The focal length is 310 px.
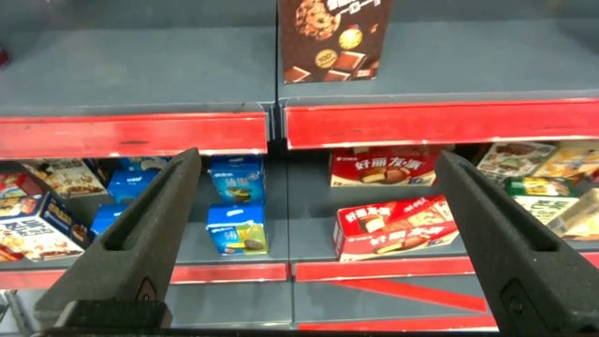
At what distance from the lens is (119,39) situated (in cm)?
34.6

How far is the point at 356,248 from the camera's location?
0.575 metres

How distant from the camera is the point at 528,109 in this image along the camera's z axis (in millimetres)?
310

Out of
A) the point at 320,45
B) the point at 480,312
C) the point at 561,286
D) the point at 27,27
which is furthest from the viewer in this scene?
the point at 480,312

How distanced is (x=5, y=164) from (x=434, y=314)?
1119 millimetres

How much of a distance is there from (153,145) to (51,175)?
490mm

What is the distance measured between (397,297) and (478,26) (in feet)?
2.543

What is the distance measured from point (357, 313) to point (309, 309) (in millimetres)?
139

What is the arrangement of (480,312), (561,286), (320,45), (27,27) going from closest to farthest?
(561,286)
(320,45)
(27,27)
(480,312)

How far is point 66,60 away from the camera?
324mm

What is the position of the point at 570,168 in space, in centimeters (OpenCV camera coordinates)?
(56.8, 1.0, 63.1)

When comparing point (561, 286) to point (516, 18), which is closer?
point (561, 286)

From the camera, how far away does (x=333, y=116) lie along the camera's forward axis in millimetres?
304

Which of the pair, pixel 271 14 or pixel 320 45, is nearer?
pixel 320 45

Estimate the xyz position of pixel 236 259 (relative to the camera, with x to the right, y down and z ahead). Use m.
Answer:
(-0.124, 0.188, 0.597)

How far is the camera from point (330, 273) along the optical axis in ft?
2.057

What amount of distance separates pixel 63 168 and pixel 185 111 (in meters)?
0.490

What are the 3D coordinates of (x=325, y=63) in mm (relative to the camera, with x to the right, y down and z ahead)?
(25, -100, 298)

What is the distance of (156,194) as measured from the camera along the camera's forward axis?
0.094 metres

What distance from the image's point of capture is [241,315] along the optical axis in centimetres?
86.9

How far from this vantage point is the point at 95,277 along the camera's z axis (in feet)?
0.221

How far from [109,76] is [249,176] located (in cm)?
31.8
